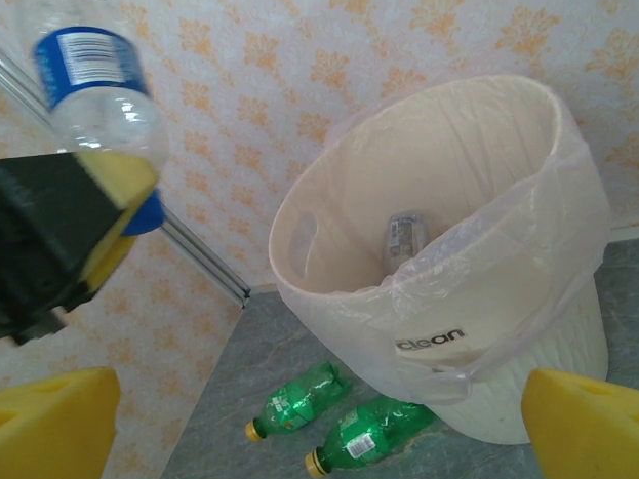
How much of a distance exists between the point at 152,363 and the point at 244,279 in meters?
0.273

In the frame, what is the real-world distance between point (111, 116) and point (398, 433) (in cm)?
43.5

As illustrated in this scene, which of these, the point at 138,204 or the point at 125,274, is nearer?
the point at 138,204

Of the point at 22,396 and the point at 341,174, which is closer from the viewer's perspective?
the point at 22,396

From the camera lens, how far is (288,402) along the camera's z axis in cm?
55.8

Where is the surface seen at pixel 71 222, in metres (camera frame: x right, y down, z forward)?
(-0.110, -0.008, 0.177)

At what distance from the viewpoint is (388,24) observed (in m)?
0.445

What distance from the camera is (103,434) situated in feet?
0.287

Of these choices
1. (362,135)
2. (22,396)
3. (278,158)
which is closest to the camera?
(22,396)

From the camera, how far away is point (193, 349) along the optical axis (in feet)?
2.829

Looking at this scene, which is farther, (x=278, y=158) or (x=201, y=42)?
(x=278, y=158)

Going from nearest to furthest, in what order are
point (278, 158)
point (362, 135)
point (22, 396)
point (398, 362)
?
point (22, 396), point (398, 362), point (362, 135), point (278, 158)

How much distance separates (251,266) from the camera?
90.7 cm

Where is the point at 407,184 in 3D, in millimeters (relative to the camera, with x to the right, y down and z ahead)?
(107, -67, 484)

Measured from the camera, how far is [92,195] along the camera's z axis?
185 mm

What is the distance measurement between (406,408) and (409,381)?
0.696 ft

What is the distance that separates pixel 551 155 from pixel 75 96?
272 millimetres

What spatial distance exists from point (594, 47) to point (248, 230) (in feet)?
2.021

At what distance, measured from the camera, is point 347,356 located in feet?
0.984

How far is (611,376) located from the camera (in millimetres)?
409

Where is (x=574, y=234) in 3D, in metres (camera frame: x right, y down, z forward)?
(0.139, -0.003, 0.215)

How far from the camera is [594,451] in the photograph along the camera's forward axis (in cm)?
7.1

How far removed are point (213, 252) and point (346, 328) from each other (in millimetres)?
700
